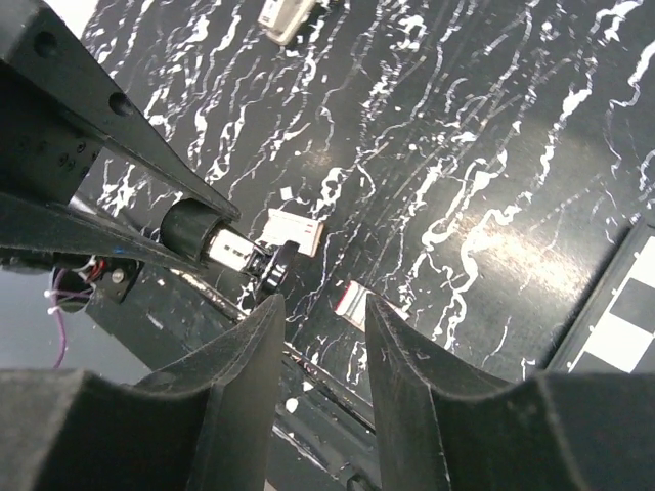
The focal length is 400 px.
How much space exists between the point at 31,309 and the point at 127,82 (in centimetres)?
38.2

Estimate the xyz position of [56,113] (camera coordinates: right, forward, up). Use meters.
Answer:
(-0.109, 0.159, 0.055)

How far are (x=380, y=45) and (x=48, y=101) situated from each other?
0.398 meters

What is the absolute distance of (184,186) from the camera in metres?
0.182

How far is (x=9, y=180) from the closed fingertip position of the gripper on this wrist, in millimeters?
131

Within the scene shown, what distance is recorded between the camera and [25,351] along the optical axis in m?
0.612

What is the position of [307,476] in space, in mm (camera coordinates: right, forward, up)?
(-22, 427, -243)

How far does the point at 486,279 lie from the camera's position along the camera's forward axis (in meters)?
0.386

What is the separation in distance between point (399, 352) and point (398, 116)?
0.394 m

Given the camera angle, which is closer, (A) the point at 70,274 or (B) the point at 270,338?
(B) the point at 270,338

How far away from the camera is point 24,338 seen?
617 mm

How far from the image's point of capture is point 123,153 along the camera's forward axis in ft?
0.559

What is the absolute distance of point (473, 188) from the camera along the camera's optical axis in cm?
40.2

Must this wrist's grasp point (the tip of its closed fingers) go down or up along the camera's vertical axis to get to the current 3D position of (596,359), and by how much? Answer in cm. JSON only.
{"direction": "down", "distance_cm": 7.1}

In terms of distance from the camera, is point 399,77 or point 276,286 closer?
point 276,286

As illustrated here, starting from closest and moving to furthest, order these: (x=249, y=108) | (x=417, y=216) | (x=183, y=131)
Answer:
1. (x=417, y=216)
2. (x=249, y=108)
3. (x=183, y=131)

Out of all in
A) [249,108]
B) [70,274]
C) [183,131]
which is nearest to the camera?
[249,108]

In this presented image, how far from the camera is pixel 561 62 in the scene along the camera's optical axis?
387 millimetres

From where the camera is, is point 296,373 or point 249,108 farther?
point 249,108

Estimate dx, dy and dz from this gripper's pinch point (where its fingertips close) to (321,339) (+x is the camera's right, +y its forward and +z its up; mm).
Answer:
(-5, 291, -78)

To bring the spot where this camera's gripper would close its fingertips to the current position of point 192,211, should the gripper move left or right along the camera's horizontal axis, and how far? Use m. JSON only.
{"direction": "left", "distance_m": 0.062}

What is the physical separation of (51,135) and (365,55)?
382 millimetres

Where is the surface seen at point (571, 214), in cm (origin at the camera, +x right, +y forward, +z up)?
(22.5, 36.7, 3.3)

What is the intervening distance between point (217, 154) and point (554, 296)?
16.52 inches

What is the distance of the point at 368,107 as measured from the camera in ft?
1.490

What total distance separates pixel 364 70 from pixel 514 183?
213mm

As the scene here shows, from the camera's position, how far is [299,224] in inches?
17.89
